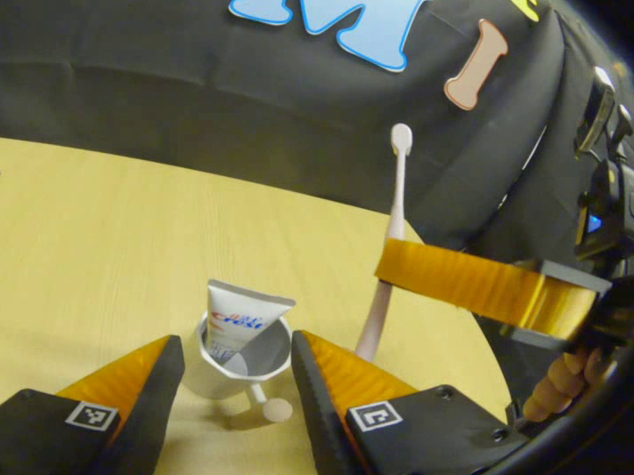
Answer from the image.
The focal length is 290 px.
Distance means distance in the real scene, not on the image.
* **measured distance the point at <93, 206> to the point at <173, 173>:** 20.4 cm
* **the point at <410, 161> distance from the point at <340, 423>:** 72.6 cm
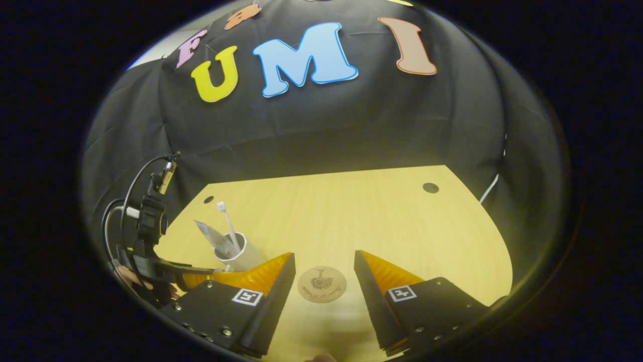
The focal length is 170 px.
* **measured distance the coaster seen at <321, 284> to the point at <363, 163>:** 47.7 cm
* **the point at <415, 268> distance from the cup seen at <236, 254>:** 33.5 cm
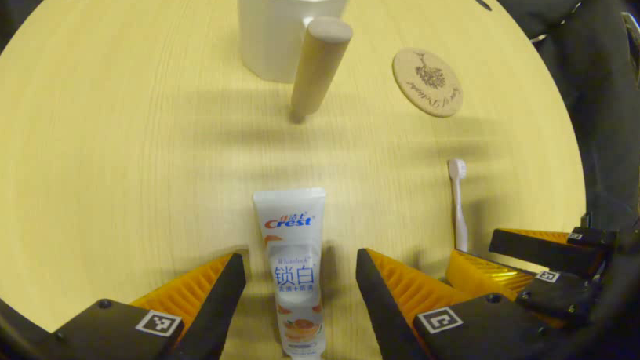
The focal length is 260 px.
* **measured distance the point at <383, 274> to the cylindrical wooden handle seen at <317, 67>:** 13.1 cm
* **the point at <494, 156> distance from the point at <264, 321>:** 30.9 cm
